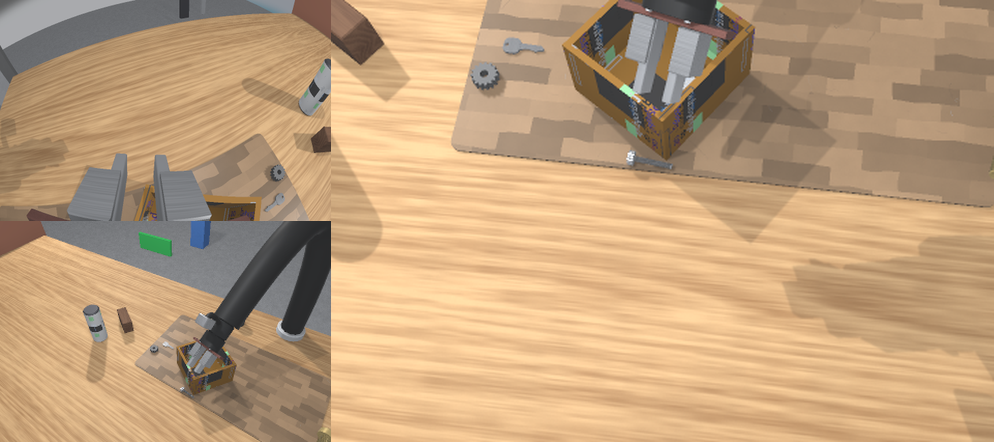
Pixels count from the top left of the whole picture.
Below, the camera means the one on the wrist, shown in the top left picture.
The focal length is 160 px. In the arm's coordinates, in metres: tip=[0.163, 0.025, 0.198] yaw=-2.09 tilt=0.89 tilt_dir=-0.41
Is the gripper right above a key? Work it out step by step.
Key: at (276, 201)
Spot straight below the gripper: (152, 189)
Offset right in the picture ≈ 0.196 m
Offset up in the picture ≈ -0.056 m
Picture right, in the arm's axes = (cos(yaw), sin(yaw)) = (cos(-2.09), sin(-2.09)) = (-0.496, -0.868)
Picture up, in the arm's axes = (-sin(yaw), cos(yaw)) = (0.868, -0.496)
Move = offset right × picture right + offset up × picture up = 0.196 × (-0.496, -0.868) + (-0.056) × (0.868, -0.496) = (-0.146, -0.142) m
New position = tip + move = (0.163, 0.025) + (-0.146, -0.142) = (0.017, -0.117) m
Distance to move = √((-0.146)² + (-0.142)²) = 0.204 m
Lined up (within 0.02 m)? 0.204 ≥ 0.02, so no
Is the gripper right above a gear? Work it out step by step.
Gear: at (279, 174)
Spot straight below the gripper: (152, 189)
Offset right in the picture ≈ 0.211 m
Offset up in the picture ≈ -0.013 m (as if seen from straight overhead; perspective puts the point's pixel above the landing spot)
Picture right, in the arm's axes = (cos(yaw), sin(yaw)) = (cos(-2.09), sin(-2.09)) = (-0.496, -0.868)
Picture up, in the arm's axes = (-sin(yaw), cos(yaw)) = (0.868, -0.496)
Move = offset right × picture right + offset up × picture up = 0.211 × (-0.496, -0.868) + (-0.013) × (0.868, -0.496) = (-0.116, -0.177) m
New position = tip + move = (0.163, 0.025) + (-0.116, -0.177) = (0.047, -0.152) m
Distance to move = √((-0.116)² + (-0.177)²) = 0.212 m
Lined up (within 0.02 m)? 0.212 ≥ 0.02, so no
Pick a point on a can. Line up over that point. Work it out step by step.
Can: at (320, 87)
Spot straight below the gripper: (152, 189)
Offset right in the picture ≈ 0.353 m
Offset up in the picture ≈ 0.103 m
Picture right, in the arm's axes = (cos(yaw), sin(yaw)) = (cos(-2.09), sin(-2.09)) = (-0.496, -0.868)
Picture up, in the arm's axes = (-sin(yaw), cos(yaw)) = (0.868, -0.496)
Move = offset right × picture right + offset up × picture up = 0.353 × (-0.496, -0.868) + 0.103 × (0.868, -0.496) = (-0.086, -0.357) m
New position = tip + move = (0.163, 0.025) + (-0.086, -0.357) = (0.077, -0.332) m
Distance to move = √((-0.086)² + (-0.357)²) = 0.367 m
Lined up before moving (within 0.02 m)? 0.367 ≥ 0.02, so no
